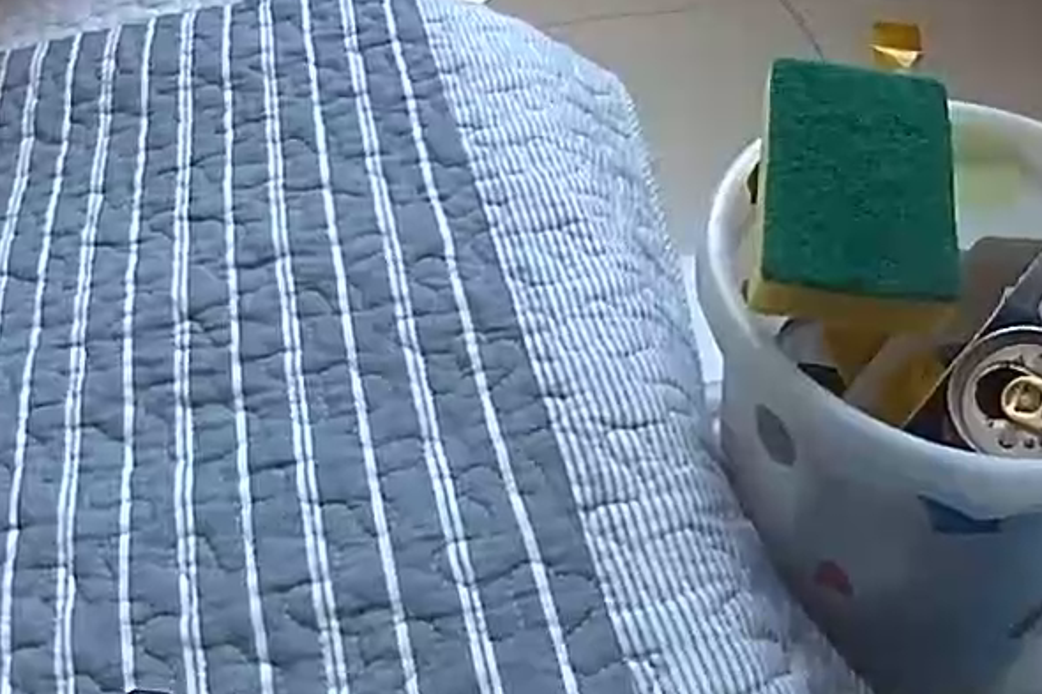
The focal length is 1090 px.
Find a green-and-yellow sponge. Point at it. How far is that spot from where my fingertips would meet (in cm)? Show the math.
Where the fingertips would meet: pixel (672, 689), depth ~ 12.9 cm
Green-and-yellow sponge: pixel (857, 242), depth ~ 31.4 cm
Forward = object depth - fingertip depth = 31.4 - 12.9 = 18.5 cm
Right of the fingertips ~ 5.6 cm
Down from the fingertips ~ -7.9 cm
Distance = sqrt(forward**2 + right**2 + down**2) = sqrt(18.5**2 + 5.6**2 + (-7.9)**2) = 20.9 cm
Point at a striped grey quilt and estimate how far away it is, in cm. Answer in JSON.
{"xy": [200, 315], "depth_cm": 38.5}
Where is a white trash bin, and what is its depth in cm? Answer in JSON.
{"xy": [926, 553], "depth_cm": 34.2}
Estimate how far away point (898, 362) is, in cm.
33.0
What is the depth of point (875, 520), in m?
0.339
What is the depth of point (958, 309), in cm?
33.4
